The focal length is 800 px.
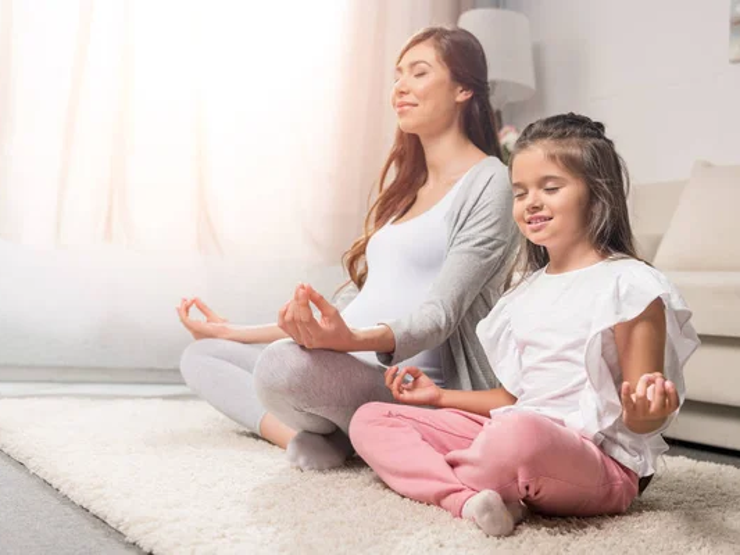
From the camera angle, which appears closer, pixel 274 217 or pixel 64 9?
pixel 64 9

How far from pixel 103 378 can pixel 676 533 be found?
2223 millimetres

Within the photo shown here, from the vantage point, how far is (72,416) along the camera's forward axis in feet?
5.94

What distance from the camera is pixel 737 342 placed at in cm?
173

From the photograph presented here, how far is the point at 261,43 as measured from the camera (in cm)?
302

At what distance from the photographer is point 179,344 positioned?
114 inches

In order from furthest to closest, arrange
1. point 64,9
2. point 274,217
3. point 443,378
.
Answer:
point 274,217 → point 64,9 → point 443,378

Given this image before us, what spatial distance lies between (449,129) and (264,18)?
5.87 ft

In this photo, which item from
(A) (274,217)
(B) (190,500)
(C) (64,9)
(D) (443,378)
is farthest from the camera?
(A) (274,217)

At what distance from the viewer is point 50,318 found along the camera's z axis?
2.65 m

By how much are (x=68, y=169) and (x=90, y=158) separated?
82mm

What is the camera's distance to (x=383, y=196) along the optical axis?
1.57 m

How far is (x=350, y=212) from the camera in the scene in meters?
3.24

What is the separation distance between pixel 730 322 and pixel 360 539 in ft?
3.80

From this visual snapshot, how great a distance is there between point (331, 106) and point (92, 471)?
87.2 inches

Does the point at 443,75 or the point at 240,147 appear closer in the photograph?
the point at 443,75

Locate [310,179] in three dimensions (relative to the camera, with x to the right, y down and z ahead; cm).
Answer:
(-24, -39, 316)

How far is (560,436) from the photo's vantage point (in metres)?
0.94

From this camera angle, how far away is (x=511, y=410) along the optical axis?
3.60 ft

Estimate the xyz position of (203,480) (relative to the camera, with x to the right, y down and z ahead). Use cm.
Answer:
(-25, 30, 119)

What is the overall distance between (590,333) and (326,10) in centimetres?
249

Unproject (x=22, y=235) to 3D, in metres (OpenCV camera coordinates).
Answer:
(-1.10, -0.13, 2.57)

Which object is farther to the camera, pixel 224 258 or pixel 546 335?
pixel 224 258
